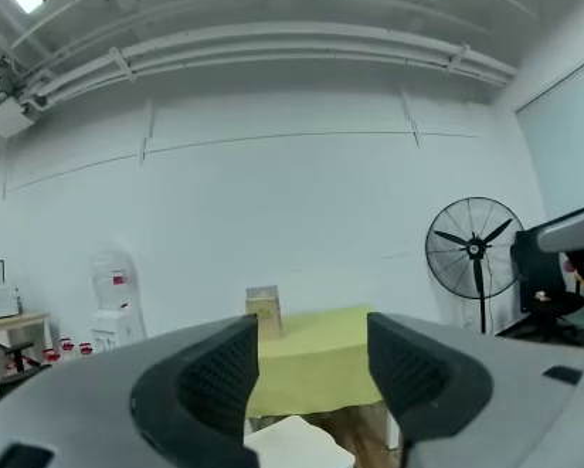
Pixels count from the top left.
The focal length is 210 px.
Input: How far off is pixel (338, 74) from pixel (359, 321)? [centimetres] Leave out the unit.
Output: 216.2
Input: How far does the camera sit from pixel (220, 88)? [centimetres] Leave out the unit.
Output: 174.2
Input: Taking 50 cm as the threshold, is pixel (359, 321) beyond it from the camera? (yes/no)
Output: yes
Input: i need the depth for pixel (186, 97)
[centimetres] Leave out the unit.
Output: 174.4
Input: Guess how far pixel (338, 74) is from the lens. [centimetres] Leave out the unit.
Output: 173.6
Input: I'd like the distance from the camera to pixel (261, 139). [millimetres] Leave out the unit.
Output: 1683
